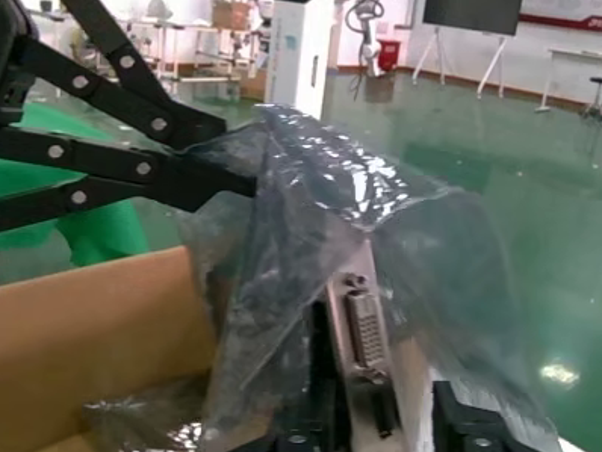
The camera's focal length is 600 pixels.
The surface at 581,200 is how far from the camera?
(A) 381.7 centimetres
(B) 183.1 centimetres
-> A
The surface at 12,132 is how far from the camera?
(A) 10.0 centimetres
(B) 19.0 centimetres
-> B
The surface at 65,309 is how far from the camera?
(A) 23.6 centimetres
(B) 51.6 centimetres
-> B
